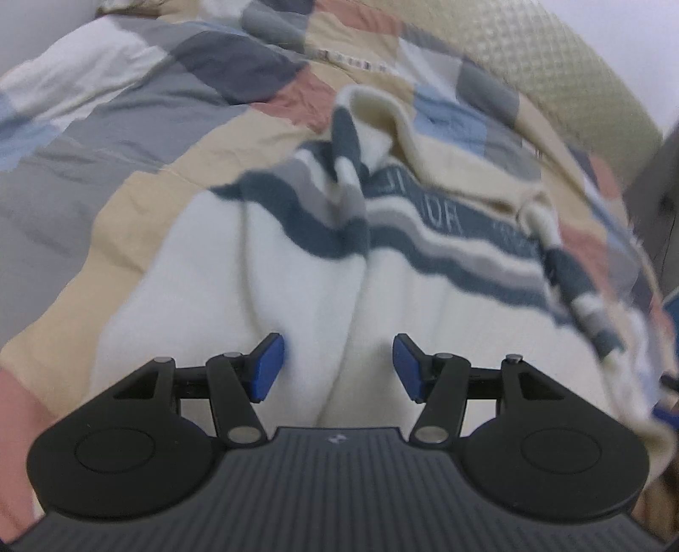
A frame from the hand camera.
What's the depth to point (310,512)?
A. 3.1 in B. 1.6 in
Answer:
B
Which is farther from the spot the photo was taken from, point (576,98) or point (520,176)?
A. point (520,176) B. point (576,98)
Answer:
B
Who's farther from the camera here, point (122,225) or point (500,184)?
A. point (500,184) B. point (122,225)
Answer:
A
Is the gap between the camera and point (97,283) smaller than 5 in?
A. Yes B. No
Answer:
B
